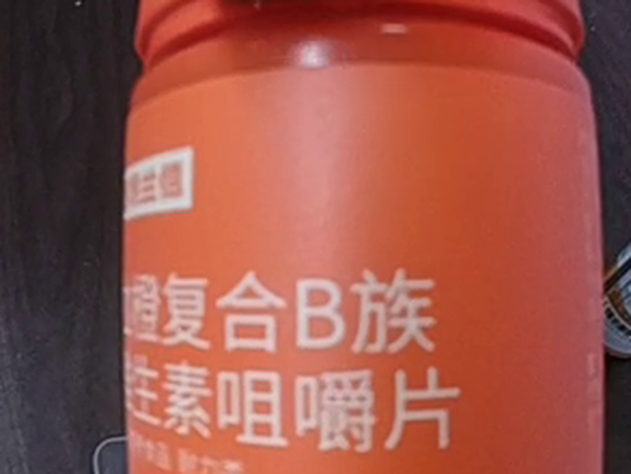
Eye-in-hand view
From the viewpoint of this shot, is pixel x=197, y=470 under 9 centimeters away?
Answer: yes
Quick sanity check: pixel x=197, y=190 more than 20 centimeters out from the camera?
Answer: no
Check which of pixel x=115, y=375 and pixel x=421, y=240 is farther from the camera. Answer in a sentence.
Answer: In terms of distance to the camera, between pixel x=115, y=375 and pixel x=421, y=240 the larger belongs to pixel x=115, y=375.
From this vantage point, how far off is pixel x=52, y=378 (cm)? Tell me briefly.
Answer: From the lens, pixel x=52, y=378 is about 33.5 centimeters away.
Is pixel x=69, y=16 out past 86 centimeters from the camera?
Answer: no
